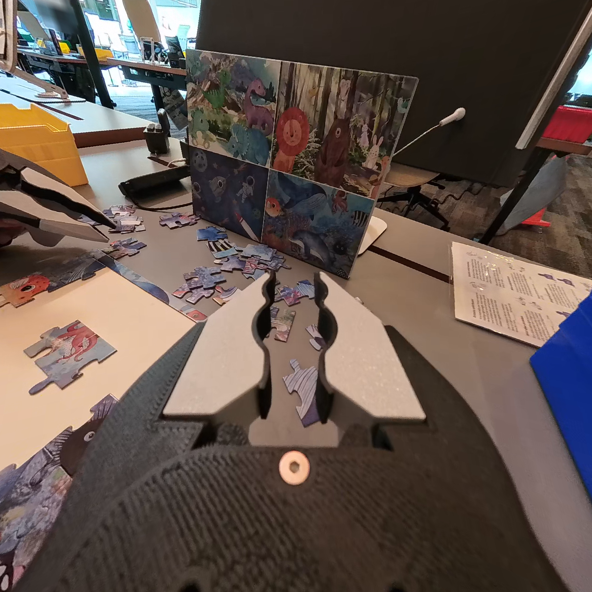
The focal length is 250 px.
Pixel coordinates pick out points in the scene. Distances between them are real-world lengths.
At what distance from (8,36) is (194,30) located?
5.35m

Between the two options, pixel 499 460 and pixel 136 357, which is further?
pixel 136 357

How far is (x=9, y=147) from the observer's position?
0.40m

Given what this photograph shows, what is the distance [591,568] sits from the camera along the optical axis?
0.16m

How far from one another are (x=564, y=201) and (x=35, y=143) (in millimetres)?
4404

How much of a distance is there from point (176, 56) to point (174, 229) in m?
2.64

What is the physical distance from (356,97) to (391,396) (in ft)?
0.99

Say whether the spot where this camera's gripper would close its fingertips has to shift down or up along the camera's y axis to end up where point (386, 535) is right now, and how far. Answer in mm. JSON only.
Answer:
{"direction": "down", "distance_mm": 54}

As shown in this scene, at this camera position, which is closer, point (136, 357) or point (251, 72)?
point (136, 357)

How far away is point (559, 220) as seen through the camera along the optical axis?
2441 millimetres

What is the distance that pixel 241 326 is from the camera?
0.09 m

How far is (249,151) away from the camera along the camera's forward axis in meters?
0.34

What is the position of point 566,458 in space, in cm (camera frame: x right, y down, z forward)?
(22.4, 13.5, 20.6)

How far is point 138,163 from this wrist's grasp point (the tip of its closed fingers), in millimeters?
677

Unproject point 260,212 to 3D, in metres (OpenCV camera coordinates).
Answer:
(-0.054, -0.126, 0.376)

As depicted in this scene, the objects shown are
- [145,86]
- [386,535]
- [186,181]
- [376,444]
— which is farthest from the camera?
[145,86]

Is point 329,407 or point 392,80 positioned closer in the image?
point 329,407

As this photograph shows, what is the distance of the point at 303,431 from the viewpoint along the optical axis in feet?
0.66

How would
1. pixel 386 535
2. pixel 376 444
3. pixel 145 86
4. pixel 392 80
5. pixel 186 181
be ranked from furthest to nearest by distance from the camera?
pixel 145 86 → pixel 186 181 → pixel 392 80 → pixel 376 444 → pixel 386 535

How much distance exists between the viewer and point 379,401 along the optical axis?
2.63 inches

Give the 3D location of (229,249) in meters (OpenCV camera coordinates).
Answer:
(-0.102, -0.072, 0.380)

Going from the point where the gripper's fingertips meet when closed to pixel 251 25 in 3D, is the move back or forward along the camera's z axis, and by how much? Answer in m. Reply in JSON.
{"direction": "forward", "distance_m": 0.174}

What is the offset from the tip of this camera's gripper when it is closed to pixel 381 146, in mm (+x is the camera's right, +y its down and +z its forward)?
(91, -144, 112)

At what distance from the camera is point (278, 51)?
1.052 feet

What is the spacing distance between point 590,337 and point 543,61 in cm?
24.9

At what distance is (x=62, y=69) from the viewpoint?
10.224 feet

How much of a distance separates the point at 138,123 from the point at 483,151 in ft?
3.24
